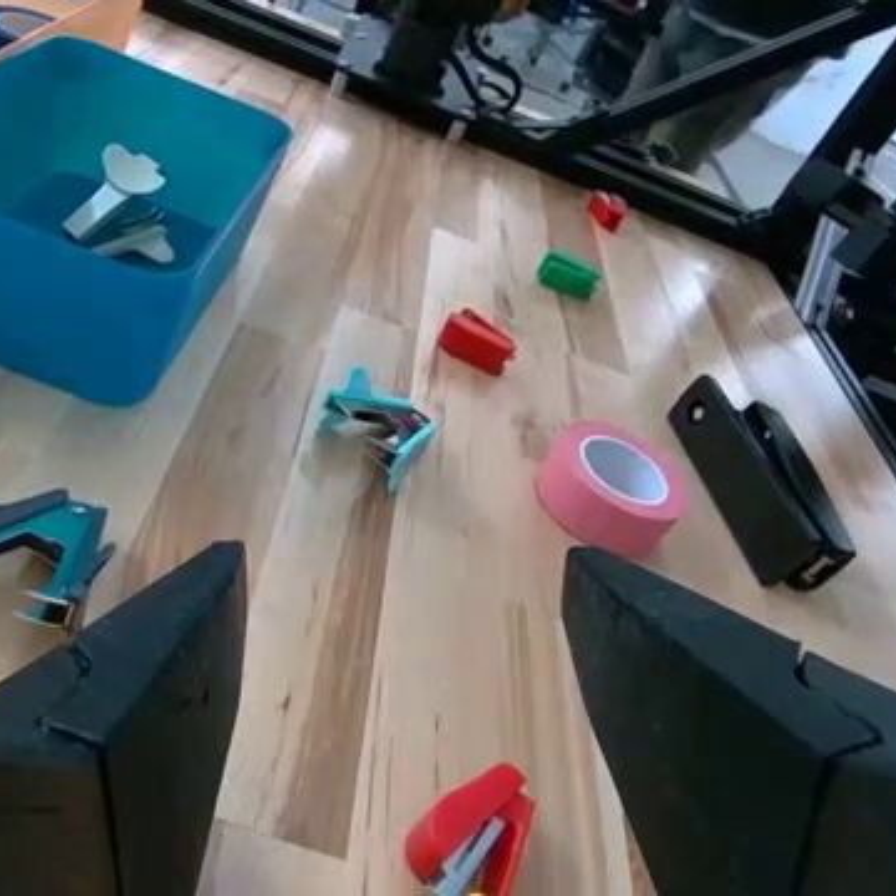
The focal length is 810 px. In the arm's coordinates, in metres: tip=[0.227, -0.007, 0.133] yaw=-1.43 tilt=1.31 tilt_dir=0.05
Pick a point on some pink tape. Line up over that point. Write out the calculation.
Pink tape: at (611, 486)
Going straight down, the gripper lands: below the image
Offset right in the image ≈ 0.152 m
Offset up in the image ≈ 0.206 m
Image right, in the arm's axes = (cos(yaw), sin(yaw)) = (cos(-1.43), sin(-1.43)) = (0.140, -0.990)
Image up, in the arm's axes = (-sin(yaw), cos(yaw)) = (0.990, 0.140)
Move = offset right × image right + offset up × image up = 0.152 × (0.140, -0.990) + 0.206 × (0.990, 0.140) = (0.225, -0.122) m
New position = tip + move = (0.227, -0.007) + (0.225, -0.122) = (0.452, -0.129) m
Distance to move = √(0.225² + (-0.122)²) = 0.256 m
Lined up before the move (within 0.02 m)? 0.256 ≥ 0.02, so no
